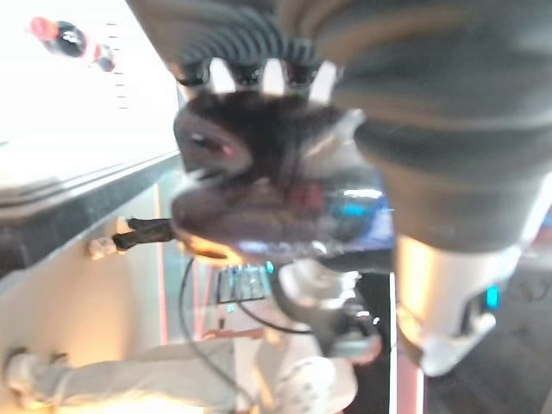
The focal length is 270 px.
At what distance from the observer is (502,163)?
2.72 inches

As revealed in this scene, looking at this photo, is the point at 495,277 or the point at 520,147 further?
the point at 495,277

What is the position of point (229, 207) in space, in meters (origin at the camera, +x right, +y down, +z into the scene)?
(-0.024, -0.007, 0.126)

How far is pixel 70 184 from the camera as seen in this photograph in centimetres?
15.6

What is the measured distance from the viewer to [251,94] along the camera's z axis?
13.3 centimetres

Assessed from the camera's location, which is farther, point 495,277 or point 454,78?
point 495,277

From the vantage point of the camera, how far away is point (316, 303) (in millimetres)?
254

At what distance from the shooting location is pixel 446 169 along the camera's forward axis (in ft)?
0.24

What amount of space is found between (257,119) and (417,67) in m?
0.08

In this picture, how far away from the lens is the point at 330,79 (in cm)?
13.0

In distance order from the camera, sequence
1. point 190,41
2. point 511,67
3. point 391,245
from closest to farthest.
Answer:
1. point 511,67
2. point 190,41
3. point 391,245

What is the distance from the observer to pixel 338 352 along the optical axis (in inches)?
10.20

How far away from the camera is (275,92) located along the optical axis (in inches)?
5.23

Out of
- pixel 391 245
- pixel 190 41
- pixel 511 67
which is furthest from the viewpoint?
pixel 391 245

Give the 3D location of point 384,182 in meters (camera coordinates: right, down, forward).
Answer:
(0.035, -0.014, 0.092)

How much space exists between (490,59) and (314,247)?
0.09 metres

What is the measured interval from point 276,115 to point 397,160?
0.07 metres

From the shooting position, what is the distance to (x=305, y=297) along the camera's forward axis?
252 millimetres

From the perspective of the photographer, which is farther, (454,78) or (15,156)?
(15,156)

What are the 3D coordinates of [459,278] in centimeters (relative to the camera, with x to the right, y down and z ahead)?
(6.8, 2.2, 10.4)

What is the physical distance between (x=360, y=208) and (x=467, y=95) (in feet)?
0.24

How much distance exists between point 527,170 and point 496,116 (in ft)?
0.06

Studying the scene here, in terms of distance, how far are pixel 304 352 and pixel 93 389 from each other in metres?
1.01
